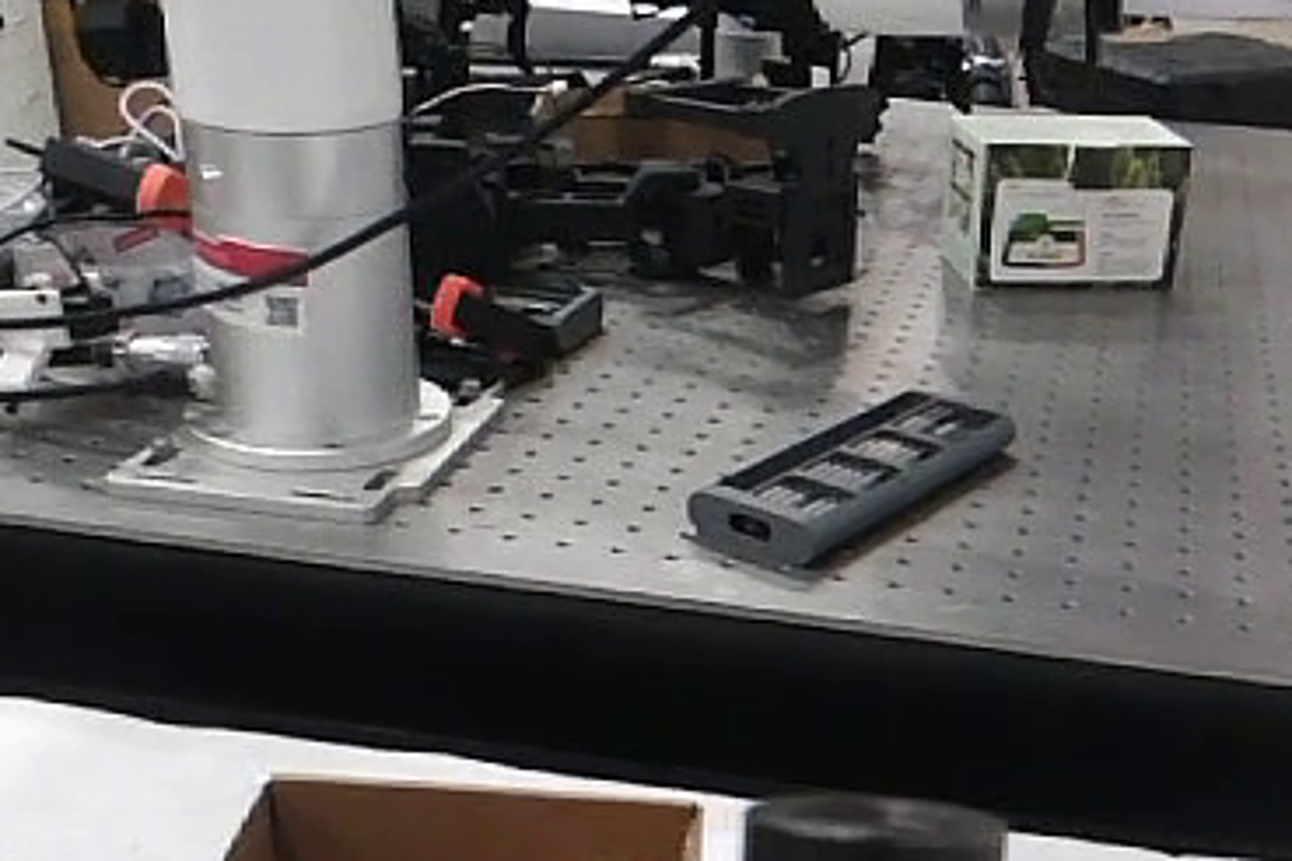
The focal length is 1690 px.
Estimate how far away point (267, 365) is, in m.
0.77
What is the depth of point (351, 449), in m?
0.79
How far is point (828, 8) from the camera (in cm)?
77.1
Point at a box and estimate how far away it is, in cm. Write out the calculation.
Location: (1062, 201)
Endpoints: (948, 195), (1186, 208)
Apparent size = √((1186 − 948)² + (208 − 195)²) = 238 px
True size ≈ 16.2 cm
Depth = focal length × true size ÷ apparent size = 1690 × 16.2 ÷ 238 = 115.0 cm
